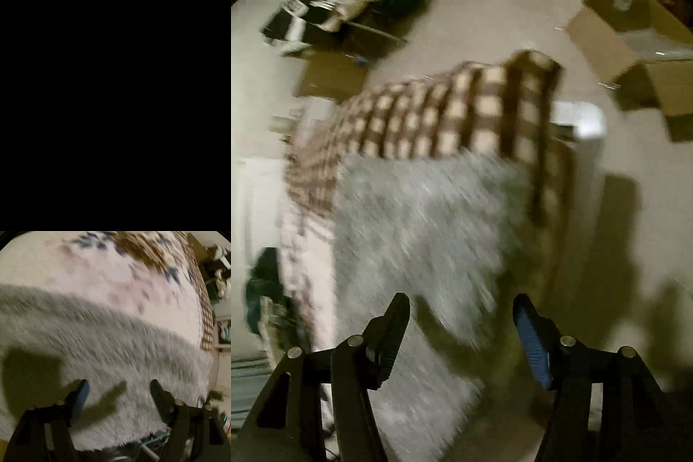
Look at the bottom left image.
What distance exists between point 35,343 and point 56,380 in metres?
0.056

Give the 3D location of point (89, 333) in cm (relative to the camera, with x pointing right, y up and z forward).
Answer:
(-3.3, 1.7, 13.3)

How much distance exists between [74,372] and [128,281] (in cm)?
15.1

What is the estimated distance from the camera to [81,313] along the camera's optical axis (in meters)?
0.124

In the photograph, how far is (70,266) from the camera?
0.366 ft

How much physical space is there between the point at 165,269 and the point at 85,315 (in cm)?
20.4

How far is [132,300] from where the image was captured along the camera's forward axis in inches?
5.81

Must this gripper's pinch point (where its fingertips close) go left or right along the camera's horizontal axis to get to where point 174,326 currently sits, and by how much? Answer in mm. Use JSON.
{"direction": "right", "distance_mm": 110}

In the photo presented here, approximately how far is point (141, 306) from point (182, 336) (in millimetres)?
118

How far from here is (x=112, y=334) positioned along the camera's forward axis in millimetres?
144

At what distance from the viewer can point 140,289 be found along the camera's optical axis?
0.500 ft

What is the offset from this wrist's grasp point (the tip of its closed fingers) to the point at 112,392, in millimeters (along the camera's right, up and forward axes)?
(-8, -27, 23)

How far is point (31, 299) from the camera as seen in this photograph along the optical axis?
0.096 m

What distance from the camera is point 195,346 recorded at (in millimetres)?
231

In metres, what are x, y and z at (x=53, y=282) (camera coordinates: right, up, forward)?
(-0.080, 0.084, 0.106)

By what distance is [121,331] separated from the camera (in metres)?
0.148

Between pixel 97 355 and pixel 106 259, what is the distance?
15.0 cm

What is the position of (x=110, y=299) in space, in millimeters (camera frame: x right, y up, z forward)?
(-7, 63, 136)

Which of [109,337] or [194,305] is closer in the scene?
[109,337]

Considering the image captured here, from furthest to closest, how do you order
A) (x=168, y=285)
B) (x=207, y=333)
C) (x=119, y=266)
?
1. (x=207, y=333)
2. (x=168, y=285)
3. (x=119, y=266)

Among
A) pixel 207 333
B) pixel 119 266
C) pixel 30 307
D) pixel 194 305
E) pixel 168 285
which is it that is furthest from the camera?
pixel 207 333

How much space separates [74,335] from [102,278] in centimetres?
8.8

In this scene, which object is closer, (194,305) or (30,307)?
(30,307)

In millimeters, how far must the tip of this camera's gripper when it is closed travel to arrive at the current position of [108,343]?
49

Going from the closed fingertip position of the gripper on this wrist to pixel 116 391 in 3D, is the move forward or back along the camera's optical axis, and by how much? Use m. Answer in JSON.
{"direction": "forward", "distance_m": 0.025}

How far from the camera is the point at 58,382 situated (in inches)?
4.82
